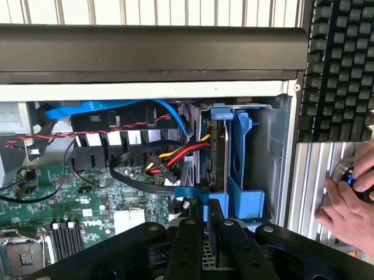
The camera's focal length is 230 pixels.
Prompt: the depth at the disk seen at (217,149)? Round it. Spell it out.
Response: nineteen centimetres

Prompt: How far away does the spot at (275,210) sit from the point where this was shot? Round it. Spell it out.
Response: twenty-one centimetres

Prompt: What's the distance from my viewpoint to the blue ribbon seen at (98,106)? Round it. Spell it out.
Response: sixteen centimetres

Prompt: Guess how far the keyboard seen at (339,65) is from the lens. Round it. Spell it out.
Response: thirty-one centimetres

Prompt: The spot at (39,166) vs the spot at (238,203), which is nearer the lens?
Response: the spot at (238,203)

Prompt: Find the distance between the keyboard seen at (339,65) and the disk seen at (217,149). Round it. Spell it out.
Response: twenty-four centimetres

